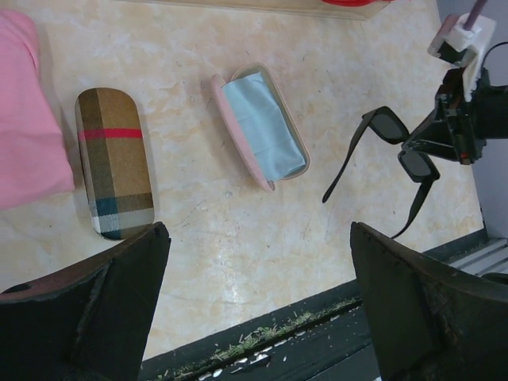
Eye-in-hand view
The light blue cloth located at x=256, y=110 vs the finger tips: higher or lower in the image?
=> The light blue cloth located at x=256, y=110 is higher in the image.
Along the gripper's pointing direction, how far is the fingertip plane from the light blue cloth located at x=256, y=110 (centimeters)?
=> Still 26.7 cm.
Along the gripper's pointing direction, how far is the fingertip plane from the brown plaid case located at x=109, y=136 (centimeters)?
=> Still 15.6 cm.
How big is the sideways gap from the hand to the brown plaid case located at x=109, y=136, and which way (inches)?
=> It's 5.9 in to the left.
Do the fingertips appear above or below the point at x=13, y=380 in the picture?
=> The fingertips appear above the point at x=13, y=380 in the picture.
